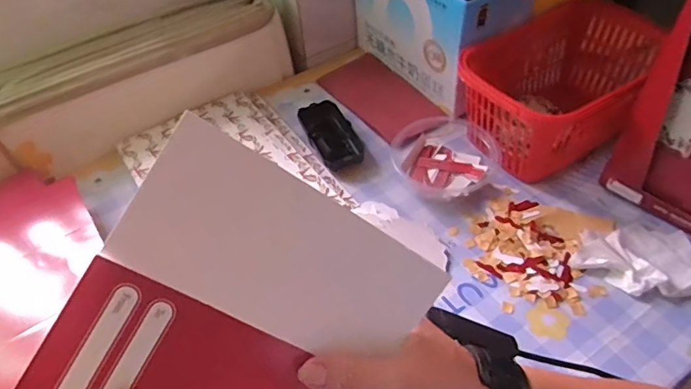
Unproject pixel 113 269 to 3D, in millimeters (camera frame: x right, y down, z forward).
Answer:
(-120, 39, 258)

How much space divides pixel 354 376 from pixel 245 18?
508 mm

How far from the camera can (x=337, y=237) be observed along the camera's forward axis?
0.926 ft

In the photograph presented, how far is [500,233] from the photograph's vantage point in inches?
20.25

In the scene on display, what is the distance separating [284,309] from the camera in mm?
287

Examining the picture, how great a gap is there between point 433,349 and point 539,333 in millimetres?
198

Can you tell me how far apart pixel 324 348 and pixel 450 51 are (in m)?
0.412

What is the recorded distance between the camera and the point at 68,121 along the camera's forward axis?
0.580 meters

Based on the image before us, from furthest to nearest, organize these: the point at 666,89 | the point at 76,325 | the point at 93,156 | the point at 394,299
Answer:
1. the point at 93,156
2. the point at 666,89
3. the point at 394,299
4. the point at 76,325

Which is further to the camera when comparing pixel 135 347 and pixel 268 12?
pixel 268 12

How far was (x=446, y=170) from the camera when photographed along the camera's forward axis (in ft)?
1.843

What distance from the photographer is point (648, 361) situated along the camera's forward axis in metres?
0.419

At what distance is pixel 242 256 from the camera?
27.9 cm

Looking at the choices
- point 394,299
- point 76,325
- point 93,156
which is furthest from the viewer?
point 93,156

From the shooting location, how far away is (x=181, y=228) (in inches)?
10.53

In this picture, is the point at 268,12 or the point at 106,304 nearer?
the point at 106,304

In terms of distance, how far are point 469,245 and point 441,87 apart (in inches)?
8.93

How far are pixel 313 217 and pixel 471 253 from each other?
27.2 cm

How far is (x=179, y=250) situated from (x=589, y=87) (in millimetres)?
578

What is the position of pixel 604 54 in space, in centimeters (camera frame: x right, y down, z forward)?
(33.0, -17.8, 63.6)

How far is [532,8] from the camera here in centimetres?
59.5

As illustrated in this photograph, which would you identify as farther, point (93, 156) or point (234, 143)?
point (93, 156)

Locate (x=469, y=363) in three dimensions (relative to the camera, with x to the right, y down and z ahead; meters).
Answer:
(0.075, 0.102, 0.302)
